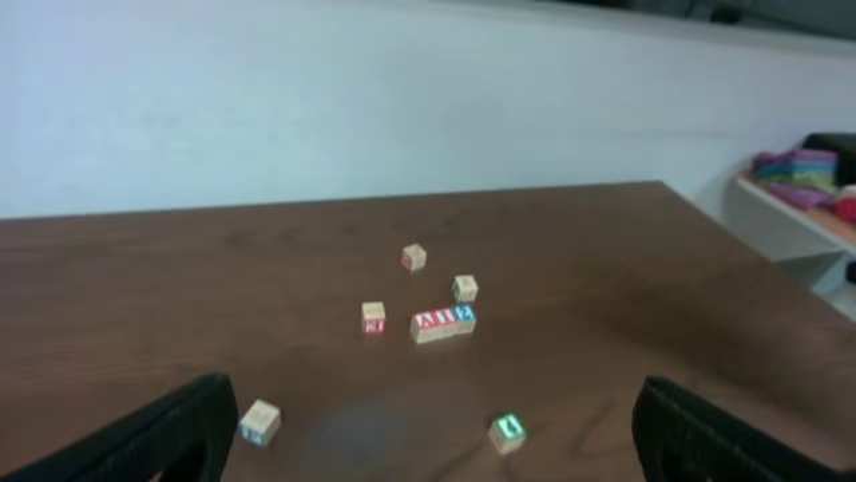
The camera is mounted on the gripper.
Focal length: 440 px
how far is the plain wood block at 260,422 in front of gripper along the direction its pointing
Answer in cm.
It's 25.9 cm.
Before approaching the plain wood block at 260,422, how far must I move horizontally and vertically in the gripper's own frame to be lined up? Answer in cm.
Move 18.3 cm left and 30.5 cm down.
